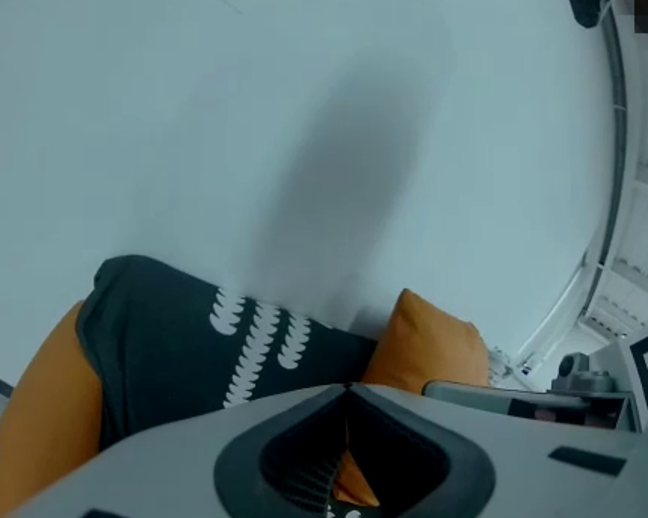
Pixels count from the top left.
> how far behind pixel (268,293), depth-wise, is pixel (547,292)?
666 mm.
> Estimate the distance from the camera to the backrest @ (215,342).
321 mm.
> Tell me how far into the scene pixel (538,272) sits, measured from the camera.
868 mm.
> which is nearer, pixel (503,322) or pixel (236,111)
Pixel (236,111).
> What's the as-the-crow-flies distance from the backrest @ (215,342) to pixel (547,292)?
1779 mm.
